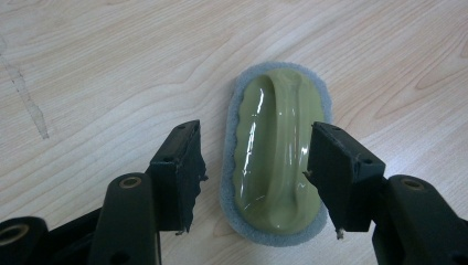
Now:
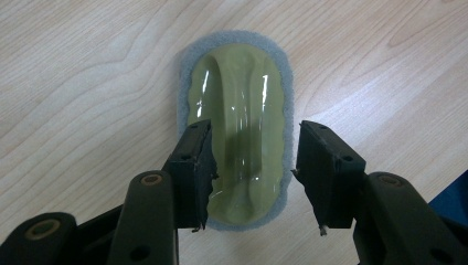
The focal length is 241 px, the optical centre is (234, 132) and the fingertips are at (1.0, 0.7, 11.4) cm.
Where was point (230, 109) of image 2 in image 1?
[279, 115]
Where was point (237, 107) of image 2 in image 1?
[287, 111]
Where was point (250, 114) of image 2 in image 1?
[299, 120]
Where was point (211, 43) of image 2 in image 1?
[261, 69]
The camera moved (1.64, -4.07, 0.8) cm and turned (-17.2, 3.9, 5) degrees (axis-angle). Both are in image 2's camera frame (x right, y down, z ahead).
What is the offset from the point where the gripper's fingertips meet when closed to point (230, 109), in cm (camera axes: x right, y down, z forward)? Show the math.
Same point in image 1: (279, 115)
Lens distortion: small
Corrected for the turn = (279, 115) rotated by (17.2, -3.9, -5) degrees = (260, 36)
Disparity in y = 36 − 109 = -73 px
Pixels from centre = 36 − 132 = -96 px
Depth = (focal length × move down − pixels from centre × move ahead) / disparity = (241 × (-4.07) − (-96) × 0.8) / (-73) = (-980.87 − (-76.8)) / (-73) = -904.07 / (-73) = 12.4 cm
Right of the camera = (x − centre x) × depth / focal length = (230 − 234) × 12.4 / 241 = -0.2 cm
Down from the camera = (y − centre y) × depth / focal length = (109 − 132) × 12.4 / 241 = -1.2 cm
Offset = (right, down, depth) − fingertips = (-0.2, -1.2, 12.4) − (1.0, 0.7, 11.4) = (-1.2, -1.9, 1.0) cm
Would closing now pinch that exact spot? no
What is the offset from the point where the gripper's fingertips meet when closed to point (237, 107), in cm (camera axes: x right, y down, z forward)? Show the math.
Same point in image 1: (287, 111)
Lens distortion: small
Corrected for the turn = (287, 111) rotated by (17.2, -3.9, -5) degrees = (268, 30)
Disparity in y = 30 − 107 = -77 px
Pixels from centre = 30 − 132 = -102 px
Depth = (focal length × move down − pixels from centre × move ahead) / disparity = (241 × (-4.07) − (-102) × 0.8) / (-77) = (-980.87 − (-81.6)) / (-77) = -899.27 / (-77) = 11.7 cm
Right of the camera = (x − centre x) × depth / focal length = (237 − 234) × 11.7 / 241 = 0.1 cm
Down from the camera = (y − centre y) × depth / focal length = (107 − 132) × 11.7 / 241 = -1.2 cm
Offset = (right, down, depth) − fingertips = (0.1, -1.2, 11.7) − (1.0, 0.7, 11.4) = (-0.9, -1.9, 0.3) cm
Would closing now pinch that exact spot? maybe
